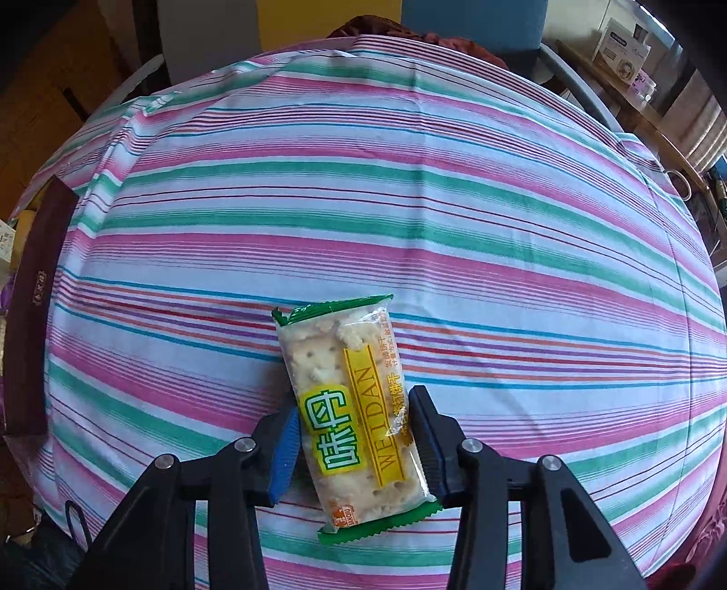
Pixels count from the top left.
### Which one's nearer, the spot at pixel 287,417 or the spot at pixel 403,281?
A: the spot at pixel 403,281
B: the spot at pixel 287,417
B: the spot at pixel 287,417

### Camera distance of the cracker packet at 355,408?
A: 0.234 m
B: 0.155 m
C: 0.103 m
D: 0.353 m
C: 0.103 m

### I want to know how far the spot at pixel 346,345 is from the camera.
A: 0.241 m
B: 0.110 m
B: 0.110 m

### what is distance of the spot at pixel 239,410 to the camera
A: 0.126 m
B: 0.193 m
A: 0.126 m

